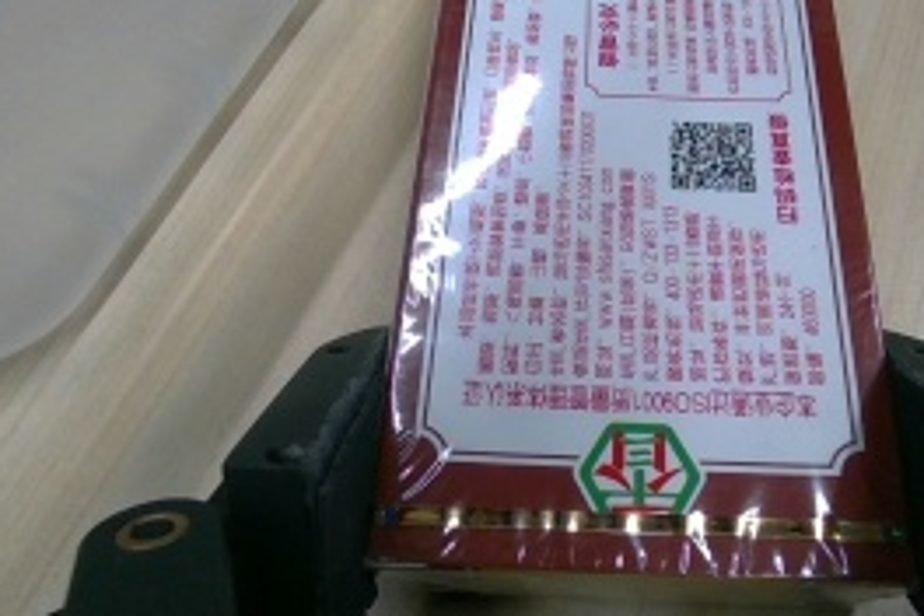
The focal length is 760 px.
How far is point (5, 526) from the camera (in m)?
0.106
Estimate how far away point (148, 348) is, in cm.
11.7
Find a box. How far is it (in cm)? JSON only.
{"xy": [642, 418], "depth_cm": 7.7}
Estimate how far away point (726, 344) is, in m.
0.081
